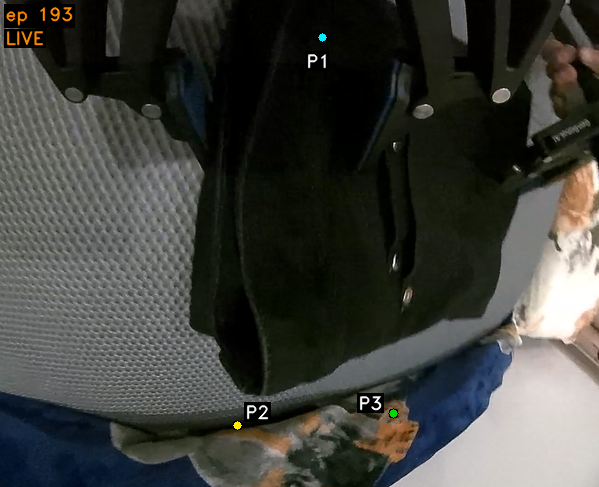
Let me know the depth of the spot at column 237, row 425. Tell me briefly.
It's roughly 230 millimeters from the lens.
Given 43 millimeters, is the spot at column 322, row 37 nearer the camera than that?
No
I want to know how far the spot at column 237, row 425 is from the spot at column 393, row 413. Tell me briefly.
Best guess: 166 millimeters.
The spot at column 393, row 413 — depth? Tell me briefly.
It's 254 millimeters away.
